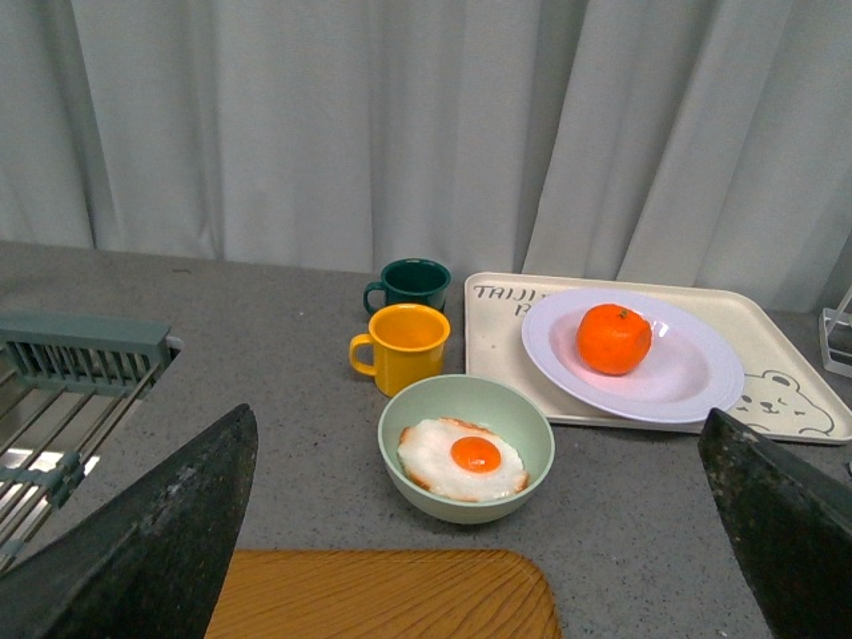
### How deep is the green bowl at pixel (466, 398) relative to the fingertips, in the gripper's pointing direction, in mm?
Something like 295 millimetres.

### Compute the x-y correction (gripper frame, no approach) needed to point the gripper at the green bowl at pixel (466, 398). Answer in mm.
Move the gripper 27 millimetres to the right and 221 millimetres down.

